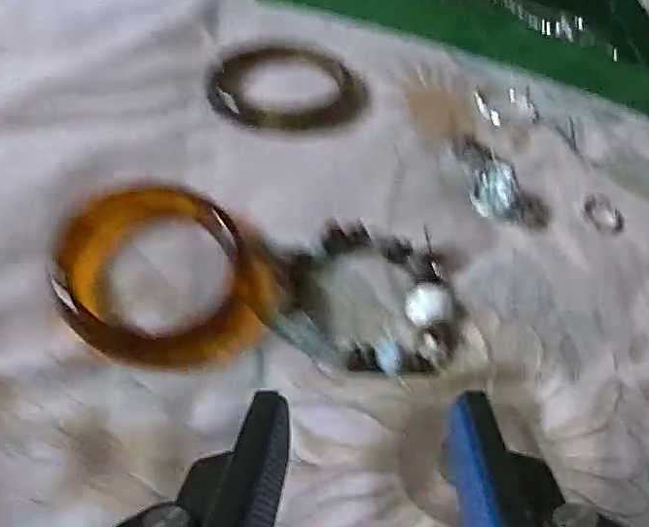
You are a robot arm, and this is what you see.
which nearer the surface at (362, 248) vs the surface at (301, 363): the surface at (301, 363)
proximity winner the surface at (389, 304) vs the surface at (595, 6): the surface at (389, 304)
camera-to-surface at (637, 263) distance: 25.8 cm
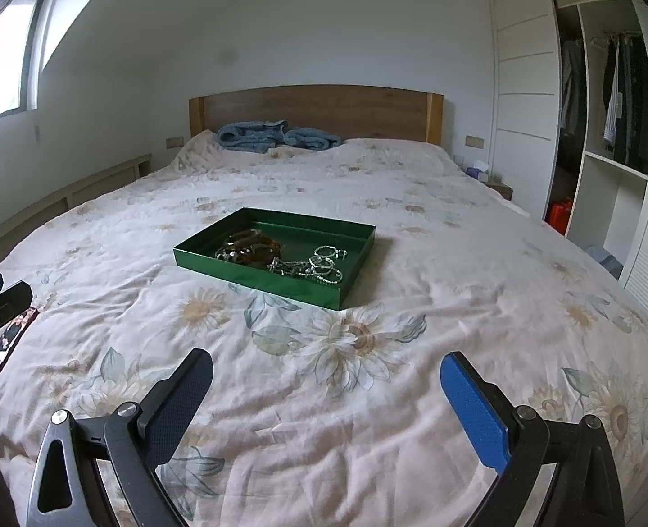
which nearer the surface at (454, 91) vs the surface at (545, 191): the surface at (545, 191)
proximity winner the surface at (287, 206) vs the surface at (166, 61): the surface at (287, 206)
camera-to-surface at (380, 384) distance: 24.5 cm
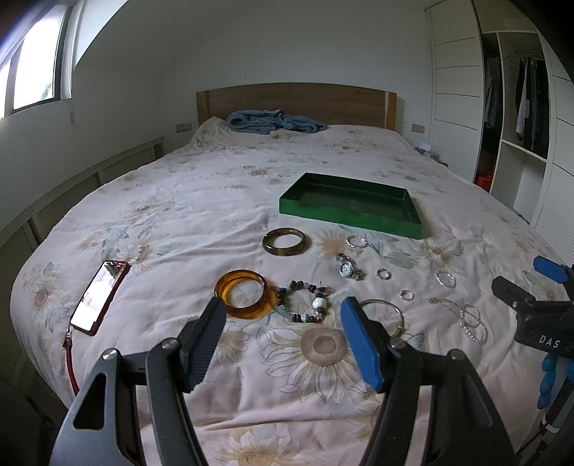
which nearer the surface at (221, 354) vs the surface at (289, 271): the surface at (221, 354)
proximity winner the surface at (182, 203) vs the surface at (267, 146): the surface at (182, 203)
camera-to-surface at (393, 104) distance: 159.8 cm
